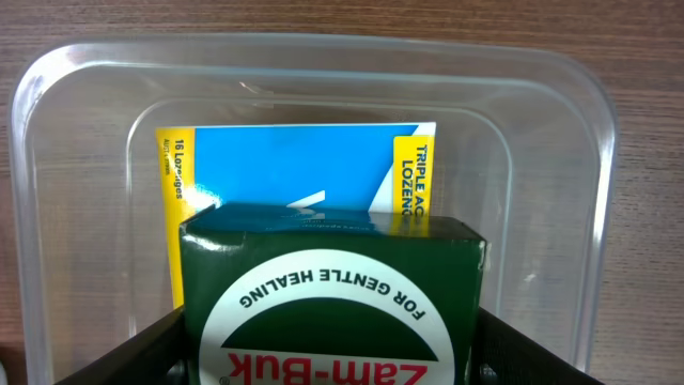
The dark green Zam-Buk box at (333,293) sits 24 mm from the gripper's fingertips.
